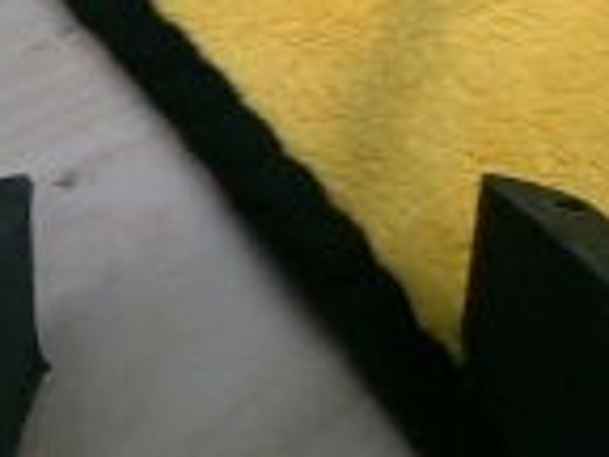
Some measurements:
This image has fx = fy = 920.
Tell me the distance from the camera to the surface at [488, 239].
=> 93 millimeters
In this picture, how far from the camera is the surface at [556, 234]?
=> 84 millimeters
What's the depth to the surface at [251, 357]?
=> 111 millimeters
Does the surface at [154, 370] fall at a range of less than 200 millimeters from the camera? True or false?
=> true
